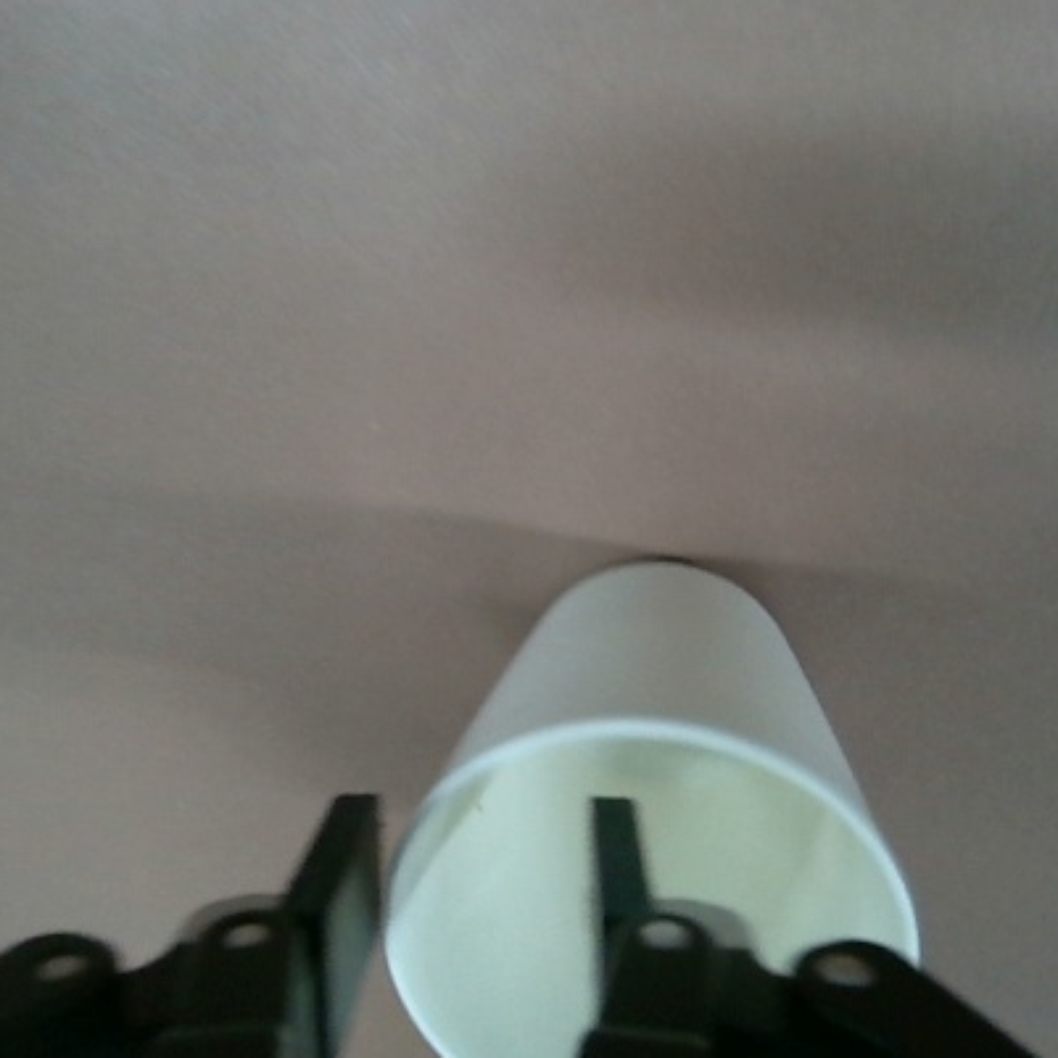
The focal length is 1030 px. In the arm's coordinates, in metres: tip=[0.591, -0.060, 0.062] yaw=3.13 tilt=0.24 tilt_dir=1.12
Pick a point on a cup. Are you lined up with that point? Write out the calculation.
Cup: at (655, 689)
Where the gripper would land: (528, 691)
Error right in the image ≈ 0.028 m
Error up in the image ≈ 0.038 m
Image right, in the arm's axes = (cos(yaw), sin(yaw)) = (cos(3.13), sin(3.13)) = (-1.000, 0.012)
Image up, in the arm's axes = (-sin(yaw), cos(yaw)) = (-0.012, -1.000)
Move = error right * image right + error up * image up = 0.028 * (-1.000, 0.012) + 0.038 * (-0.012, -1.000) = (-0.028, -0.038) m
Target = tip + move = (0.591, -0.060) + (-0.028, -0.038) = (0.563, -0.098) m
Length of the move = sqrt((-0.028)^2 + (-0.038)^2) = 0.047 m
Lined up (within 0.02 m)? 0.047 >= 0.02, so no
